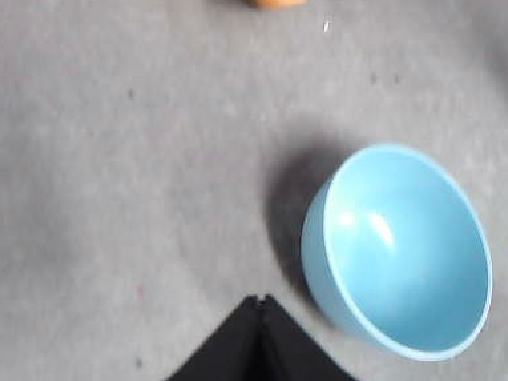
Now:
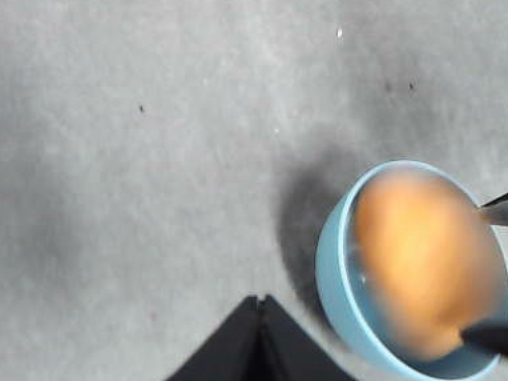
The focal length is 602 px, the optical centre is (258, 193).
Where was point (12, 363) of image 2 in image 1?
[2, 330]
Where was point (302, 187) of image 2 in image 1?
[288, 171]
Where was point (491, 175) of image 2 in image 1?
[475, 164]
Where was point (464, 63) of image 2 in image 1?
[449, 57]
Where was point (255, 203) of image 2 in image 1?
[242, 186]
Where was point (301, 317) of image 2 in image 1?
[286, 296]
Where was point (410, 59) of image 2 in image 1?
[395, 52]
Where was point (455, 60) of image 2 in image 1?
[440, 55]
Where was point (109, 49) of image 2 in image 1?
[99, 38]
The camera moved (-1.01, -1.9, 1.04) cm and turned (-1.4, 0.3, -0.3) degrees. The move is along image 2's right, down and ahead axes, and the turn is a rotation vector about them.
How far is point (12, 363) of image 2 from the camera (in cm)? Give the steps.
In image 1: (2, 330)
Lens distortion: small
With the camera's turn undone = (2, 330) rotated by (1.4, -0.3, 0.3) degrees = (-1, 314)
Disparity in y = 314 − 363 = -49 px
Pixels from centre = 314 − 193 = 121 px
Depth = (focal length × move down − pixels from centre × move ahead) / disparity = (602 × (-1.9) − 121 × 1.04) / (-49) = (-1143.8 − 125.84) / (-49) = -1269.64 / (-49) = 25.9 cm
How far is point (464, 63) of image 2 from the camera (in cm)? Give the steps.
In image 1: (449, 57)
Lens distortion: small
With the camera's turn undone = (449, 57) rotated by (1.4, -0.3, 0.3) degrees = (447, 43)
Disparity in y = 43 − 63 = -20 px
Pixels from centre = 43 − 193 = -150 px
Depth = (focal length × move down − pixels from centre × move ahead) / disparity = (602 × (-1.9) − (-150) × 1.04) / (-20) = (-1143.8 − (-156)) / (-20) = -987.8 / (-20) = 49.4 cm
